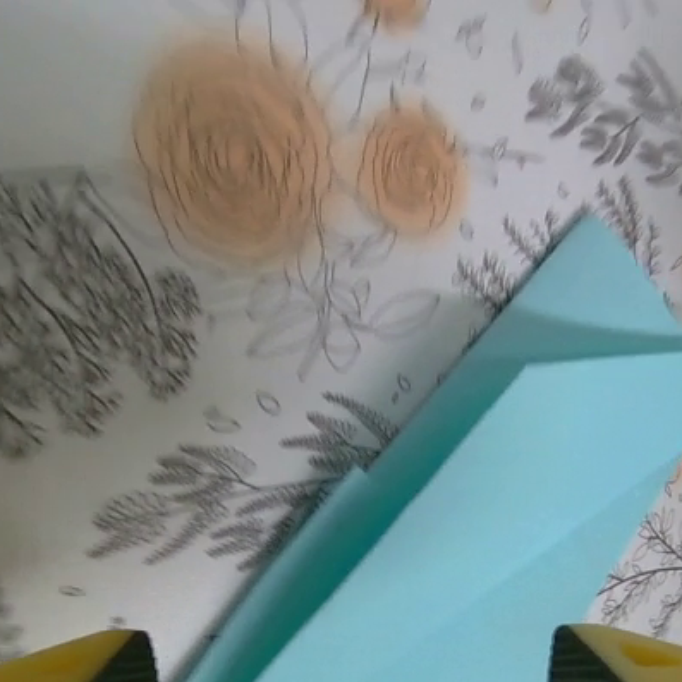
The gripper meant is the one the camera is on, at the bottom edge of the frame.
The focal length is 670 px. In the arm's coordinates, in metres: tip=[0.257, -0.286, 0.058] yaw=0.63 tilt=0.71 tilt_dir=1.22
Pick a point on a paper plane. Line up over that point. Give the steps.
Paper plane: at (505, 516)
Where the gripper would land: (215, 574)
Gap right in the picture ≈ 0.073 m
Gap up in the picture ≈ 0.002 m
Picture right, in the arm's axes = (cos(yaw), sin(yaw)) = (cos(0.63), sin(0.63)) = (0.808, 0.589)
Picture up, in the arm's axes = (-sin(yaw), cos(yaw)) = (-0.589, 0.808)
Move = gap right × picture right + gap up × picture up = 0.073 × (0.808, 0.589) + 0.002 × (-0.589, 0.808) = (0.058, 0.045) m
Target = tip + move = (0.257, -0.286) + (0.058, 0.045) = (0.315, -0.241) m
Distance to move = √(0.058² + 0.045²) = 0.073 m
Already lined up (within 0.02 m)? 0.073 ≥ 0.02, so no
